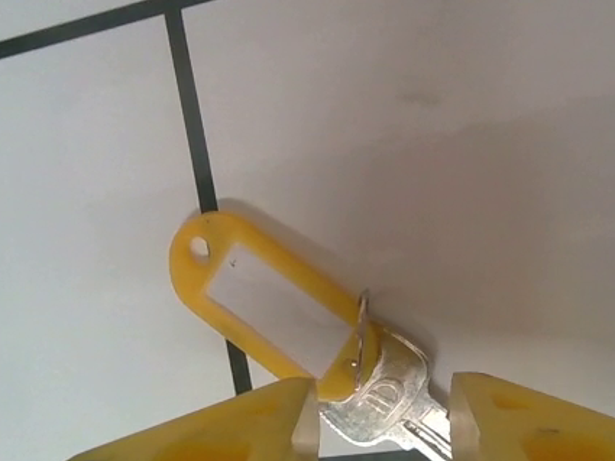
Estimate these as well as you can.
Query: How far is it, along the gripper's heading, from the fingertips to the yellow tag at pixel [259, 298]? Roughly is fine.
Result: 3 cm
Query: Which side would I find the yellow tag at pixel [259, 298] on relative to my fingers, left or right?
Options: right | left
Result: left
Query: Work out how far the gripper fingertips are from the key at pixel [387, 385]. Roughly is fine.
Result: 2 cm
